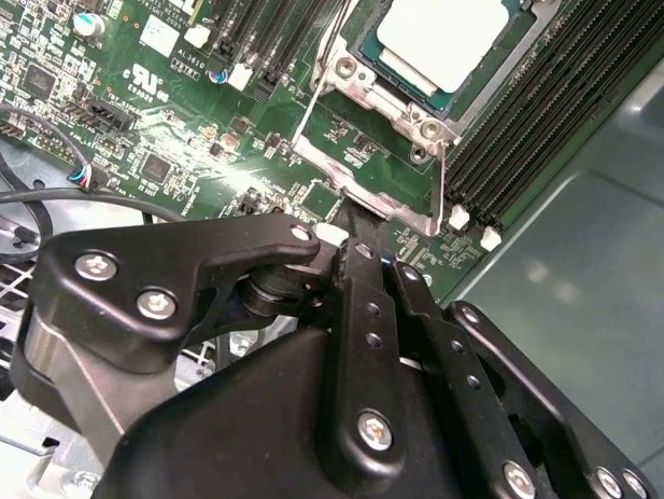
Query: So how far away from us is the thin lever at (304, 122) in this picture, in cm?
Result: It's 19.5 cm away.
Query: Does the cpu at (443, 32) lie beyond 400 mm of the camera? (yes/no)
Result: No.
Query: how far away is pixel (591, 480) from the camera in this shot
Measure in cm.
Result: It's roughly 8.2 cm from the lens.
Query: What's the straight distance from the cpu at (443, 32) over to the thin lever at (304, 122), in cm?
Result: That's roughly 7.0 cm.
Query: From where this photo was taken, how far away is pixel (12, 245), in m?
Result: Depth: 0.227 m.
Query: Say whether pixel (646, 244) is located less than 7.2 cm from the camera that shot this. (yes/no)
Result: No.
